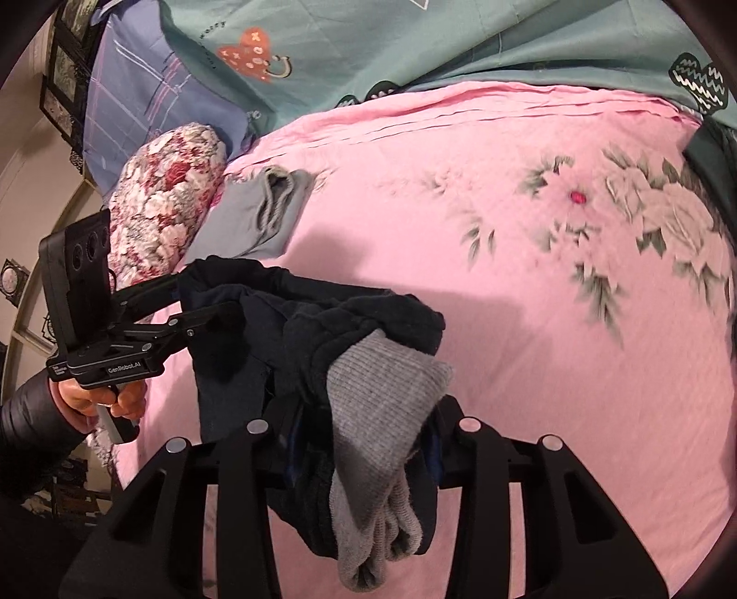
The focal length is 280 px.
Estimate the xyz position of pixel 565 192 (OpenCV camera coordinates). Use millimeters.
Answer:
(175, -94, 188)

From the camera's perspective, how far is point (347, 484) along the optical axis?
0.088 meters

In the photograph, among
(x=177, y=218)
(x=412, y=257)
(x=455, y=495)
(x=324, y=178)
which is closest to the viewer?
(x=455, y=495)

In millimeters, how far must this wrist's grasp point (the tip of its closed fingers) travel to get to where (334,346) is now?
29

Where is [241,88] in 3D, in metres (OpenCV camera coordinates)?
(-0.270, -0.465, 0.446)

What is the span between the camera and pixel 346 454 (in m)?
0.089

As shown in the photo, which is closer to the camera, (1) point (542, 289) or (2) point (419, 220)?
(1) point (542, 289)

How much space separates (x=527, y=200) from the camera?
20.4 cm

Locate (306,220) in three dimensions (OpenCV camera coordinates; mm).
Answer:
(-73, -100, 337)

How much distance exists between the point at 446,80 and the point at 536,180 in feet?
0.705

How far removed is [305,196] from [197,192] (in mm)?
354

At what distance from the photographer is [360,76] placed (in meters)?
0.358

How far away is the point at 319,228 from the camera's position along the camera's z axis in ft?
1.039

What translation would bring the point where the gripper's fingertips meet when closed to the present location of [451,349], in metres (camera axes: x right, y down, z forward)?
(0.059, -0.002, 0.060)

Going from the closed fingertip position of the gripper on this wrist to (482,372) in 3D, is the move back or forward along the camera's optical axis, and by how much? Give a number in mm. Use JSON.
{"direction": "forward", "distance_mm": 42}

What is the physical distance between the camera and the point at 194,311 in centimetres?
16.3

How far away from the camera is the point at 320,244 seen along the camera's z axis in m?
0.304

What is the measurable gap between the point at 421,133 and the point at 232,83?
0.463m

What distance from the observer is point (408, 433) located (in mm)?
80

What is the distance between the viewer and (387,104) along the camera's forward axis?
32.1cm

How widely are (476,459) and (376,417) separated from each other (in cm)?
3.5

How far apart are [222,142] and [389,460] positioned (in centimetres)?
72.6

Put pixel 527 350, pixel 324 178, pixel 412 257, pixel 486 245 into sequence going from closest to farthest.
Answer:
pixel 527 350, pixel 486 245, pixel 412 257, pixel 324 178

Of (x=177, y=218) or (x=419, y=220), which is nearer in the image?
(x=419, y=220)

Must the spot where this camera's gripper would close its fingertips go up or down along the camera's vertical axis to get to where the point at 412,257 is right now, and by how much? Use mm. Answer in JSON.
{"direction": "up", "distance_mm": 74}

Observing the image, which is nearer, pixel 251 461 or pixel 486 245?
pixel 251 461

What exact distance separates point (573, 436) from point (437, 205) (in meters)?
0.221
